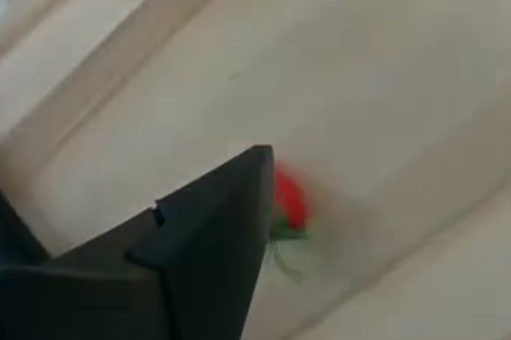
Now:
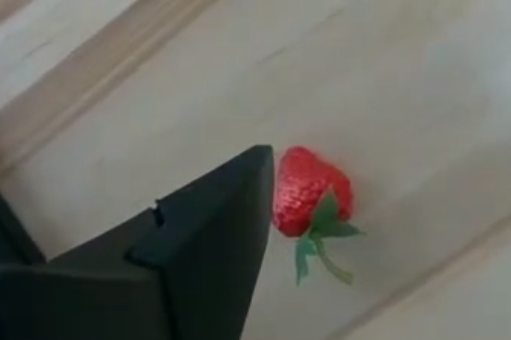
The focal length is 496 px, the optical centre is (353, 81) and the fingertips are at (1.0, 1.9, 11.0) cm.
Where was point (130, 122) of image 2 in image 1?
[119, 140]
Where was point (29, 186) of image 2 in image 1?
[37, 201]
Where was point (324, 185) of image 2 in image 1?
[278, 193]
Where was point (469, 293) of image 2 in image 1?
[425, 284]
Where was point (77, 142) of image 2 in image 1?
[74, 160]
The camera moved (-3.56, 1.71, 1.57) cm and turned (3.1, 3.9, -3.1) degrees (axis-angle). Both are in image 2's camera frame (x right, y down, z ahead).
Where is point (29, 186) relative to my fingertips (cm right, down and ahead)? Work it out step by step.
In image 1: (37, 201)
Lens distortion: small
Corrected for the turn = (37, 201) rotated by (-3.1, -3.9, 3.1) degrees = (-25, 217)
Disparity in x = -25 − 29 = -54 px
Pixels from centre = -25 − 353 = -378 px
Depth = (focal length × move right − pixels from centre × move ahead) ÷ disparity = (496 × (-3.56) − (-378) × 1.57) ÷ (-54) = (-1765.76 − (-593.46)) ÷ (-54) = -1172.3 ÷ (-54) = 21.7 cm
Right of the camera ≈ -14.4 cm
Down from the camera ≈ 4.7 cm
From the fingertips = (right, down, depth) − fingertips = (-14.4, 4.7, 21.7) − (1.0, 1.9, 11.0) = (-15.4, 2.8, 10.7) cm
Is that point where the fingertips would close? no
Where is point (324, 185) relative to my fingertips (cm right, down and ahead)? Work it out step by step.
In image 1: (278, 193)
Lens distortion: small
Corrected for the turn = (278, 193) rotated by (-3.1, -3.9, 3.1) degrees = (235, 218)
Disparity in x = 235 − 324 = -89 px
Pixels from centre = 235 − 353 = -118 px
Depth = (focal length × move right − pixels from centre × move ahead) ÷ disparity = (496 × (-3.56) − (-118) × 1.57) ÷ (-89) = (-1765.76 − (-185.26)) ÷ (-89) = -1580.5 ÷ (-89) = 17.8 cm
Right of the camera = (x − centre x) × depth ÷ focal length = (324 − 353) × 17.8 ÷ 496 = -1.0 cm
Down from the camera = (y − centre y) × depth ÷ focal length = (185 − 81) × 17.8 ÷ 496 = 3.7 cm
From the fingertips = (right, down, depth) − fingertips = (-1.0, 3.7, 17.8) − (1.0, 1.9, 11.0) = (-2.0, 1.8, 6.8) cm
Is that point where the fingertips would close? no
